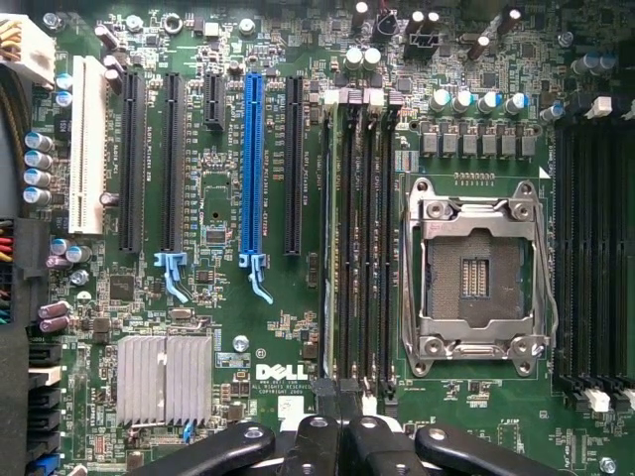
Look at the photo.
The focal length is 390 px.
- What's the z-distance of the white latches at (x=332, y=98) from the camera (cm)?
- 18.6 cm
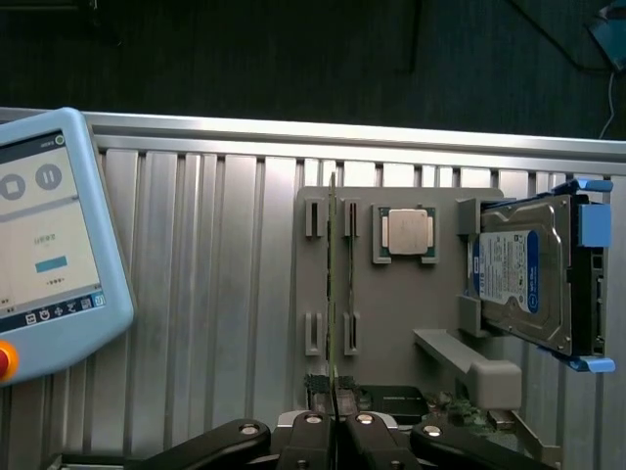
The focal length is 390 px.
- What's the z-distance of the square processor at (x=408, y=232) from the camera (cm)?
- 36.7 cm
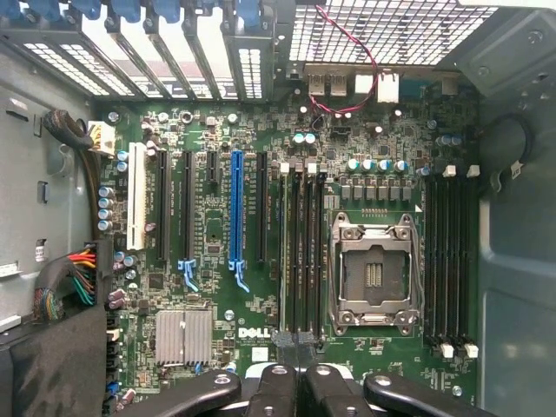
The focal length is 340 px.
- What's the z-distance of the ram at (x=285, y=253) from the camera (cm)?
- 28.6 cm
